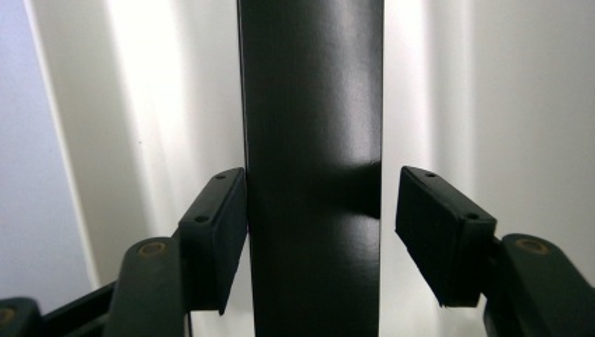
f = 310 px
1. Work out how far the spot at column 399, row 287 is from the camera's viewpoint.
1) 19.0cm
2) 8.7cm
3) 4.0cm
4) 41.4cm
1) 19.0cm
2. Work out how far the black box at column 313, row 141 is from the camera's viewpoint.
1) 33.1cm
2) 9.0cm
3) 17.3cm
2) 9.0cm
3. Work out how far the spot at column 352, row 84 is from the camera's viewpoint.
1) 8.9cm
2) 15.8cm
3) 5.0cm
1) 8.9cm
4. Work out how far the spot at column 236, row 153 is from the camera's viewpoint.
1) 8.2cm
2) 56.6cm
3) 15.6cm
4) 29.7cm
3) 15.6cm
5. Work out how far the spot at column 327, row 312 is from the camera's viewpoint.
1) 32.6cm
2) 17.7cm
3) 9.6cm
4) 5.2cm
3) 9.6cm
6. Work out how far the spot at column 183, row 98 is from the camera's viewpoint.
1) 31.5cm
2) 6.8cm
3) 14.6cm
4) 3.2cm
3) 14.6cm
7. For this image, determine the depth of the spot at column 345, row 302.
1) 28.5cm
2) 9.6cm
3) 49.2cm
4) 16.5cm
2) 9.6cm
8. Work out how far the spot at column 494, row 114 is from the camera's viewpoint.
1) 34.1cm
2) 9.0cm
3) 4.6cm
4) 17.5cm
4) 17.5cm
